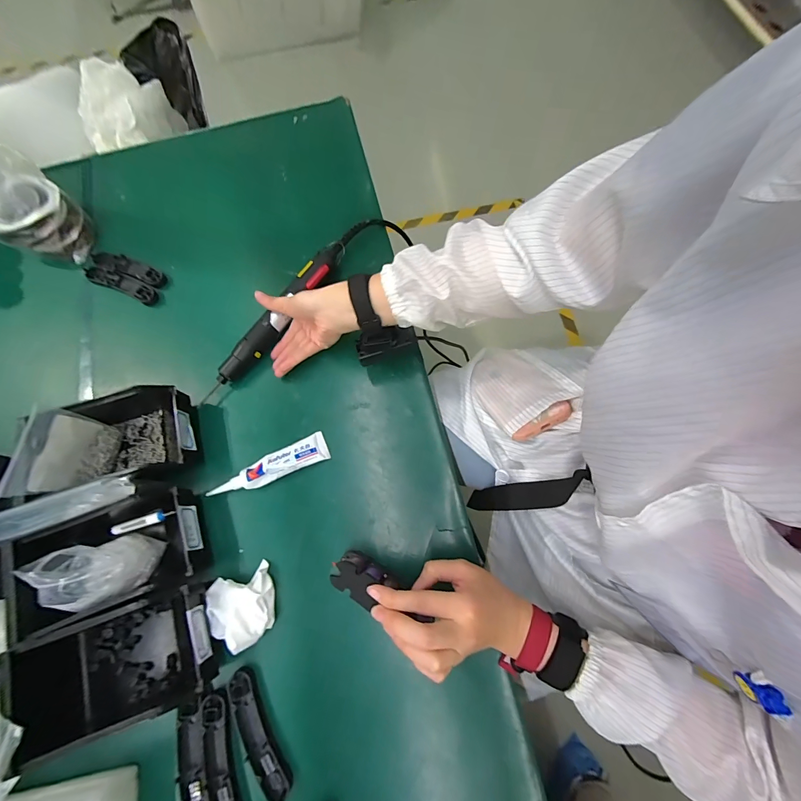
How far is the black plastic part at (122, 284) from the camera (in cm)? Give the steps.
Endpoints: (86, 269), (159, 300)
True size ≈ 12.2 cm
Apparent size = √((159 − 86)² + (300 − 269)²) = 79 px
Focal length ≈ 360 px
Depth = focal length × true size ÷ apparent size = 360 × 12.2 ÷ 79 = 55.6 cm
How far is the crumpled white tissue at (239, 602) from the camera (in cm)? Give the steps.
Endpoints: (264, 559), (232, 655)
True size ≈ 11.5 cm
Apparent size = √((264 − 232)² + (655 − 559)²) = 101 px
Depth = focal length × true size ÷ apparent size = 360 × 11.5 ÷ 101 = 41.0 cm
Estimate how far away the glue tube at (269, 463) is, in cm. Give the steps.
Endpoints: (206, 495), (327, 444)
True size ≈ 16.5 cm
Apparent size = √((327 − 206)² + (495 − 444)²) = 131 px
Depth = focal length × true size ÷ apparent size = 360 × 16.5 ÷ 131 = 45.3 cm
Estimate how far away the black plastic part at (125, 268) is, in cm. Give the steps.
Endpoints: (92, 255), (168, 281)
True size ≈ 12.5 cm
Apparent size = √((168 − 92)² + (281 − 255)²) = 80 px
Depth = focal length × true size ÷ apparent size = 360 × 12.5 ÷ 80 = 56.2 cm
